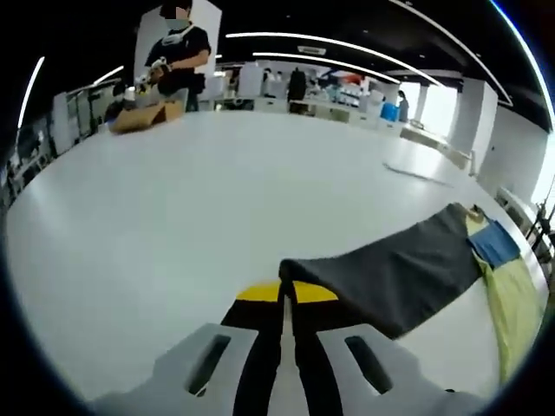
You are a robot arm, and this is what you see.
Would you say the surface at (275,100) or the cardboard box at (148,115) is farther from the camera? The surface at (275,100) is the farther one.
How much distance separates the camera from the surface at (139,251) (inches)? Depth: 6.0 inches.
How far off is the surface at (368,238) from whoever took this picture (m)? It's roughly 0.203 meters from the lens.
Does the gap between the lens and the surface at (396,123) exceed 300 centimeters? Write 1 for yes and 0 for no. 0
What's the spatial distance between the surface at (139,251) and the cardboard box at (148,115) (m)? Close to 0.715 meters.
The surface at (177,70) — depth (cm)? 77.3 centimeters from the camera.
